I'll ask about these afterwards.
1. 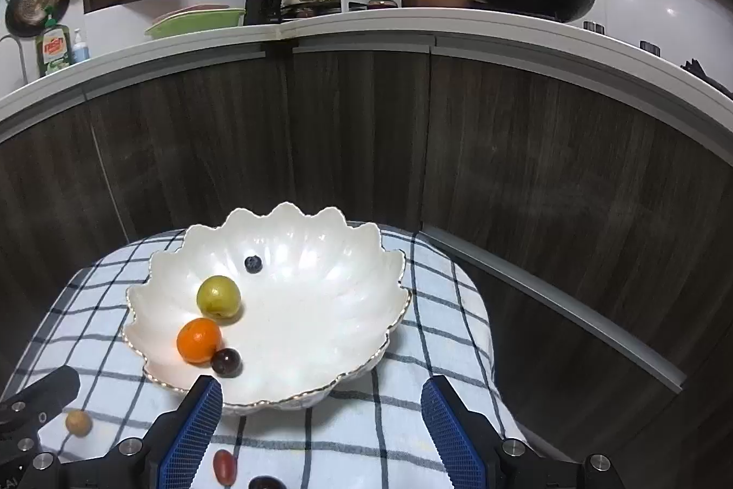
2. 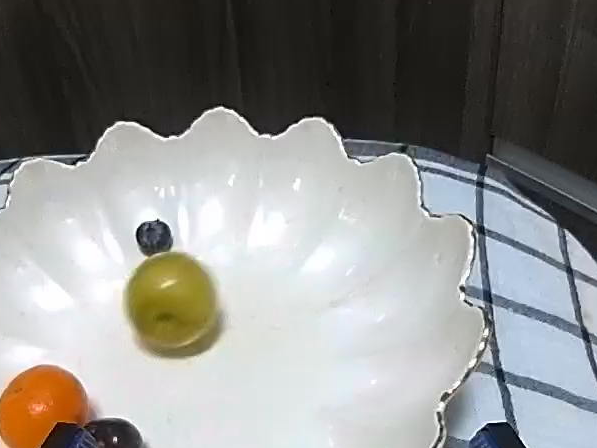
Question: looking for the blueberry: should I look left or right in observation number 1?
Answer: Left

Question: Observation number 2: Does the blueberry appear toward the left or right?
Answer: Left

